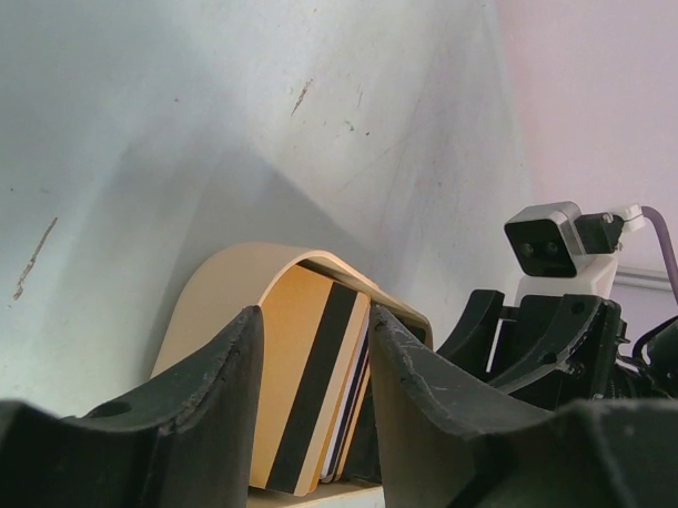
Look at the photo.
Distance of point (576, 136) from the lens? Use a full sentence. Point (576, 136) appears at a camera distance of 60.0 cm.
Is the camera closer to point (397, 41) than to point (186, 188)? no
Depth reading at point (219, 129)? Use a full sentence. From the lens, point (219, 129) is about 18.6 cm away.
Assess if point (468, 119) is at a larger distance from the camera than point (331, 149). yes
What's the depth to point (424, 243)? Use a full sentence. Point (424, 243) is at a depth of 38.6 cm.
